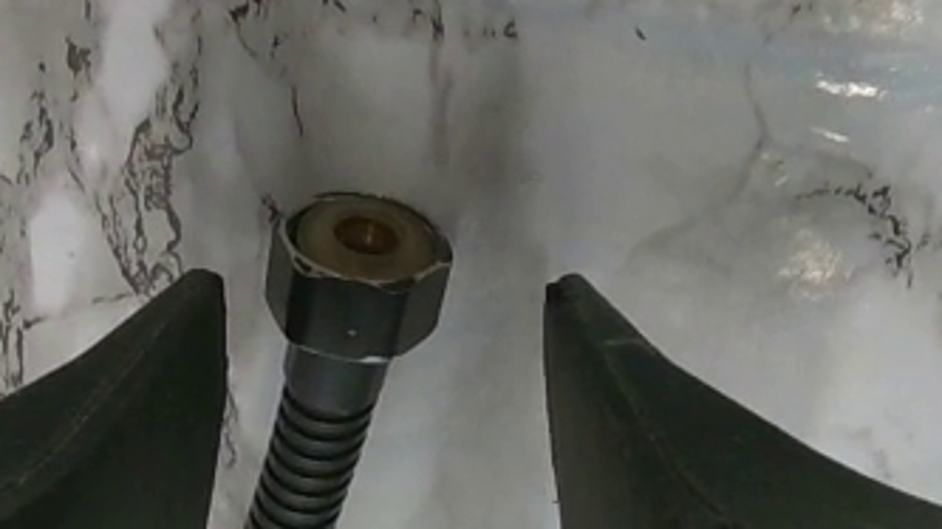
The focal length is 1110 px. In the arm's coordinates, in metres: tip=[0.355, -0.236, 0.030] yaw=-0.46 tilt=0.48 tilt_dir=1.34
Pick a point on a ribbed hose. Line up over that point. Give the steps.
Ribbed hose: at (309, 462)
Going straight down, the gripper lands at: (387, 302)
Gap right in the image ≈ -0.013 m
Gap up in the image ≈ -0.029 m
Image right, in the arm's axes = (cos(yaw), sin(yaw)) = (cos(-0.46), sin(-0.46)) = (0.896, -0.444)
Image up, in the arm's axes = (-sin(yaw), cos(yaw)) = (0.444, 0.896)
Move = gap right × image right + gap up × image up = -0.013 × (0.896, -0.444) + (-0.029) × (0.444, 0.896) = (-0.025, -0.020) m
Target = tip + move = (0.355, -0.236) + (-0.025, -0.020) = (0.330, -0.256) m
Distance to move = √((-0.025)² + (-0.020)²) = 0.032 m
Lined up already (within 0.02 m)? 0.032 ≥ 0.02, so no
